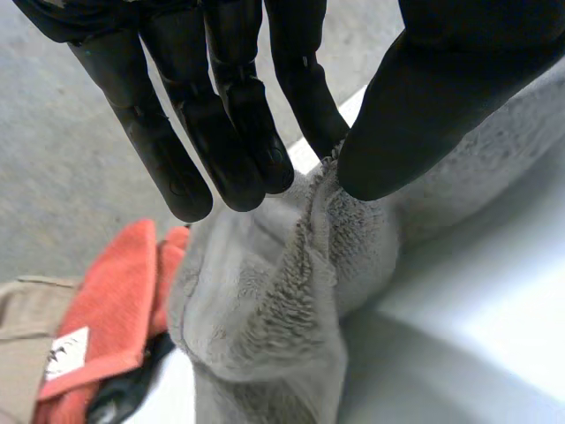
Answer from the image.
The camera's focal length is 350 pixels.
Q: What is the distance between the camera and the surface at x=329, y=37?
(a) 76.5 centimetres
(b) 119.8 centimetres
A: a
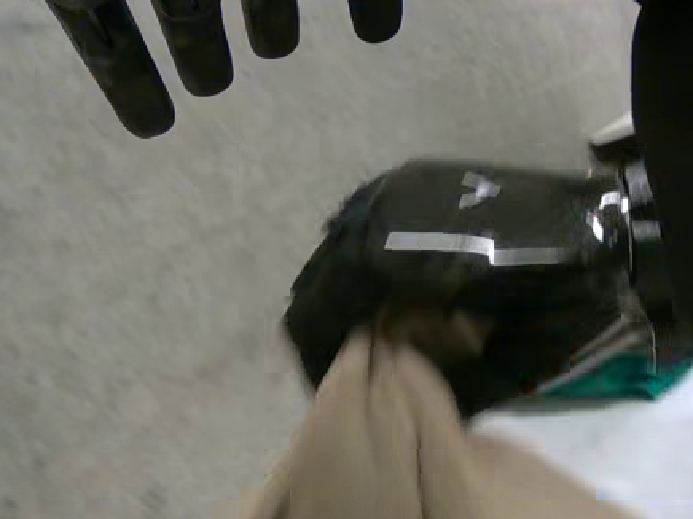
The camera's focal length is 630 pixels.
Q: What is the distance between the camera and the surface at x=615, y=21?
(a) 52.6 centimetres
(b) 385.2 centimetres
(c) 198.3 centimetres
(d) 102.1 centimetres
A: c
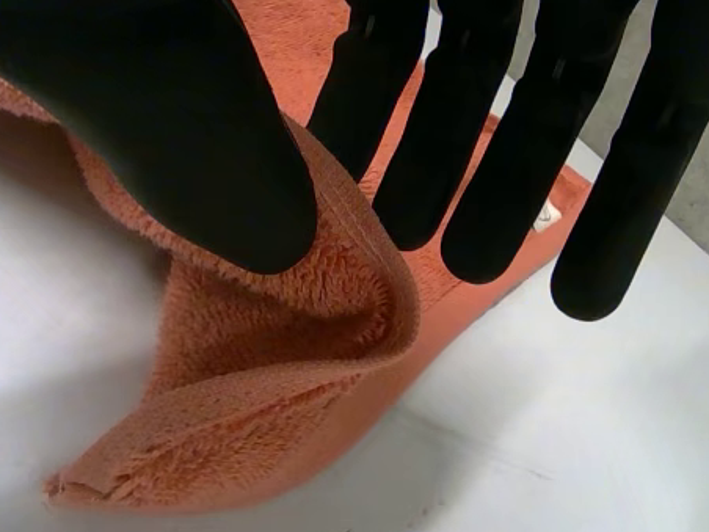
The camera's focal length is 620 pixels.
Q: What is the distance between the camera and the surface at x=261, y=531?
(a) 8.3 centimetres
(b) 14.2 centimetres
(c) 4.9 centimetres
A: b
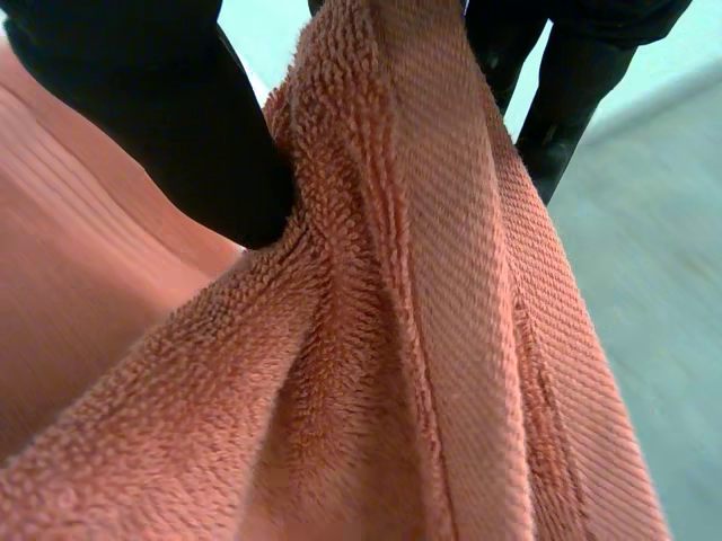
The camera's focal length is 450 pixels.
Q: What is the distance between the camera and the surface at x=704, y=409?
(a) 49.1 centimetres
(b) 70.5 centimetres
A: a
